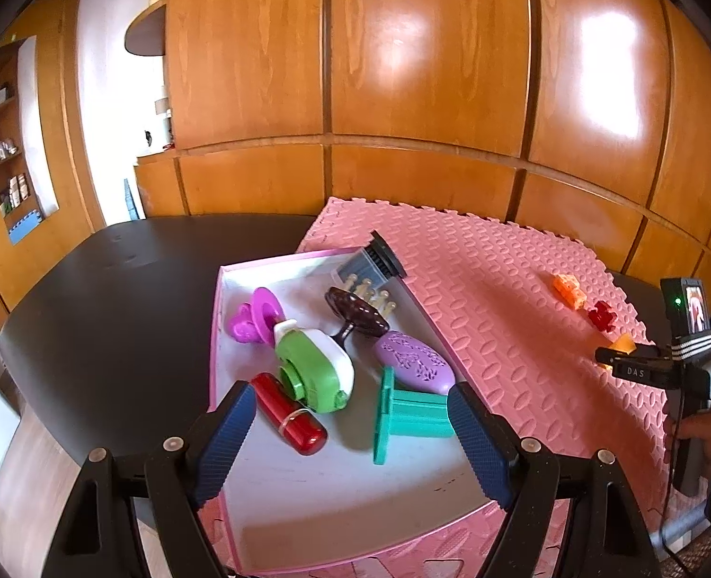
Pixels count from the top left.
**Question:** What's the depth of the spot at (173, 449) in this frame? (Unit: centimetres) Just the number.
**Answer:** 6

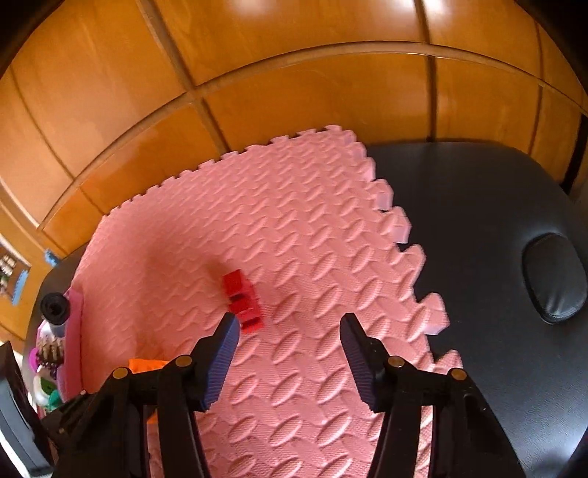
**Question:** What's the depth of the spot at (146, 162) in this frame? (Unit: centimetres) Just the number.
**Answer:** 35

